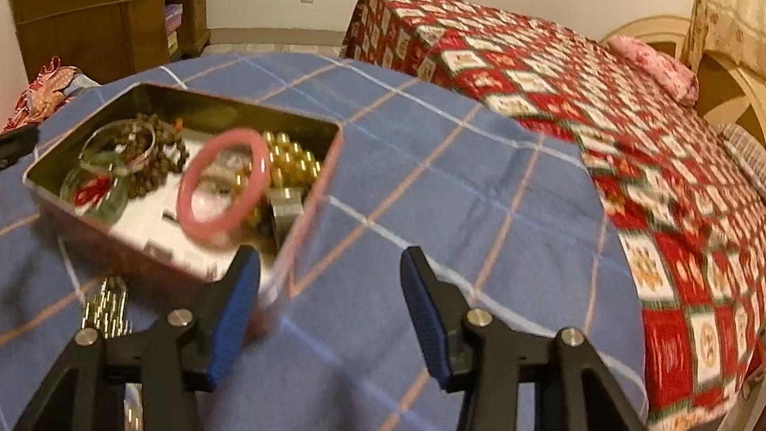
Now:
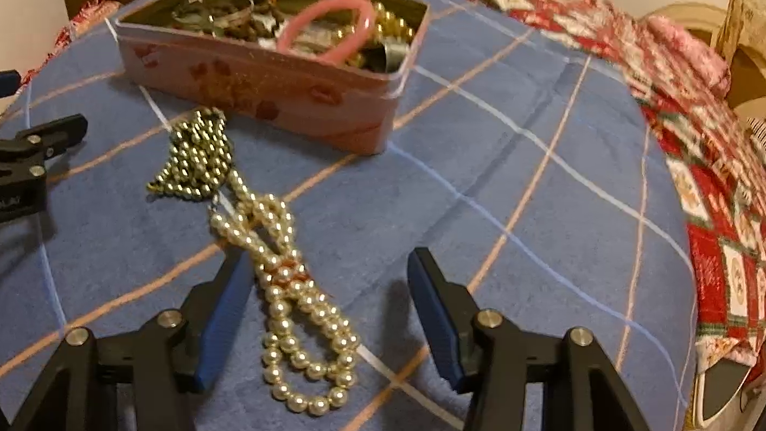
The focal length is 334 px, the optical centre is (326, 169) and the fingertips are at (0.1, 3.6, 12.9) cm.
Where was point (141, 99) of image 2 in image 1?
[58, 254]
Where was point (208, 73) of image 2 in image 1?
[102, 253]
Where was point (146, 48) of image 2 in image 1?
[52, 211]
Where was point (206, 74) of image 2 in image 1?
[102, 253]
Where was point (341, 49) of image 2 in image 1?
[238, 205]
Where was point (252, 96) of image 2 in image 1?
[145, 277]
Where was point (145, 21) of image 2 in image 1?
[48, 179]
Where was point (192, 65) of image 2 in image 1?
[90, 242]
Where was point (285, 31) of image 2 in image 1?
[186, 174]
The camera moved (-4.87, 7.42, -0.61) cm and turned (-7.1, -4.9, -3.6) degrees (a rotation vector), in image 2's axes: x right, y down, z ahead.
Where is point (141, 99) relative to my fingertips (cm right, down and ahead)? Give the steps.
Match in image 1: (58, 254)
Lens distortion: too large to triangulate
Depth ~ 19.8 cm
Right of the camera ~ -12.6 cm
Down from the camera ~ -4.7 cm
Offset = (right, down, depth) - fingertips = (-12.6, -4.7, 19.8) - (0.1, 3.6, 12.9) = (-12.7, -8.3, 6.9) cm
Would closing now pinch that exact spot? no
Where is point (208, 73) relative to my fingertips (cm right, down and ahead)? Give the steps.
Match in image 1: (102, 253)
Lens distortion: too large to triangulate
Depth ~ 17.9 cm
Right of the camera ~ -6.8 cm
Down from the camera ~ -5.6 cm
Offset = (right, down, depth) - fingertips = (-6.8, -5.6, 17.9) - (0.1, 3.6, 12.9) = (-6.9, -9.2, 5.0) cm
Would closing now pinch that exact spot? no
